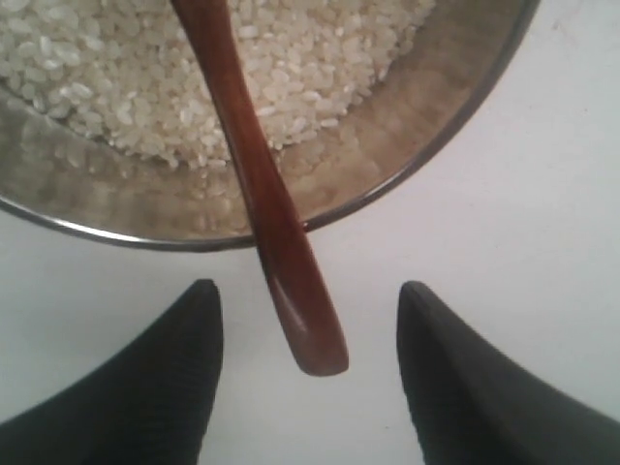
Prompt: Figure out the distance from the fingertips to the bowl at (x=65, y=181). Answer in a sentence.
Response: The distance separating the bowl from the fingertips is 2.7 inches.

